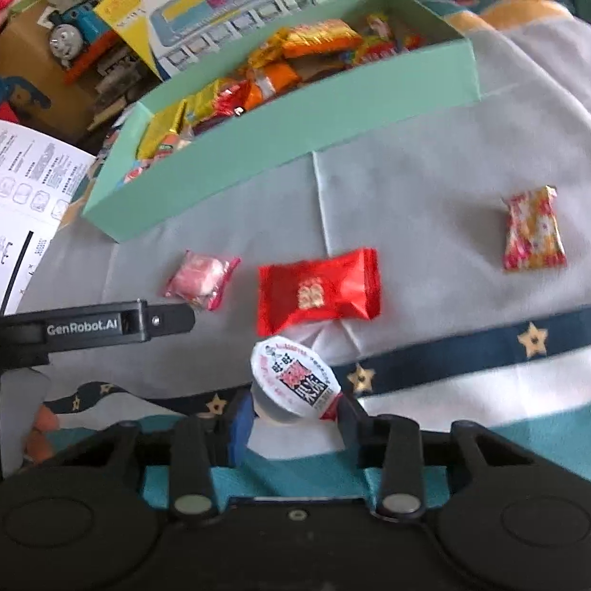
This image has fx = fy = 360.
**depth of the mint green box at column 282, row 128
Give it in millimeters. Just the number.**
248

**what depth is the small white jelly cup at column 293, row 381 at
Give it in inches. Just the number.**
5.5

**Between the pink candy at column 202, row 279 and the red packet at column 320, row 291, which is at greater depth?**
pink candy

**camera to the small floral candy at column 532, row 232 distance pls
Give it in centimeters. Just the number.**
15.5

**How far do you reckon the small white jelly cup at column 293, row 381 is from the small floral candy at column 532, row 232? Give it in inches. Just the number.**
5.8

